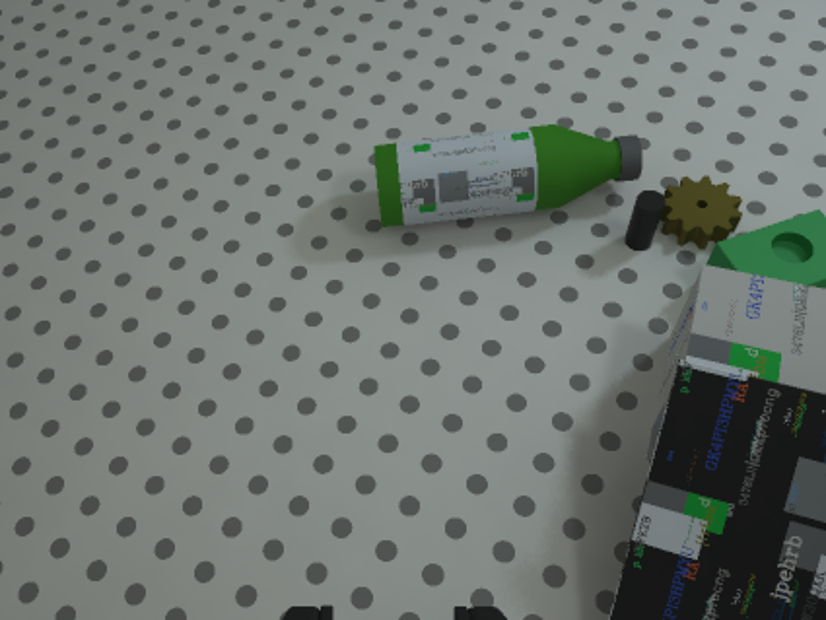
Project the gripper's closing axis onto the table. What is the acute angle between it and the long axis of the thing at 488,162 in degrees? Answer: approximately 2°
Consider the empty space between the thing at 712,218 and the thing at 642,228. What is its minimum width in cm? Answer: approximately 0.9 centimeters
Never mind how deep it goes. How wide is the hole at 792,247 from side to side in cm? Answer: approximately 2.3 centimeters
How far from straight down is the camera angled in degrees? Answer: approximately 33°
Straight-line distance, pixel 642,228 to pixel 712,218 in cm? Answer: approximately 4.9 centimeters
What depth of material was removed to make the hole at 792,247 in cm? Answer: approximately 0.8 centimeters
